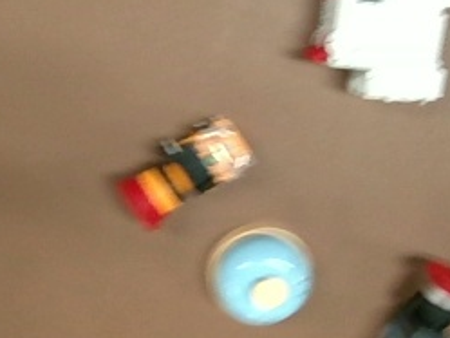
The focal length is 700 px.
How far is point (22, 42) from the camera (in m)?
0.427
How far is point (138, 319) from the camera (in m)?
0.474
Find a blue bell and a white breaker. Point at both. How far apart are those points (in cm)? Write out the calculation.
Blue bell: pixel (259, 275), depth ≈ 42.7 cm
White breaker: pixel (387, 33), depth ≈ 39.0 cm
Gap in the image plane ≈ 15.4 cm
Depth gap = 42.7 - 39.0 = 3.7 cm
Distance = sqrt(gap in the image plane^2 + depth gap^2) = sqrt(15.4^2 + 3.7^2) = 15.8 cm
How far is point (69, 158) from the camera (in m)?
0.446
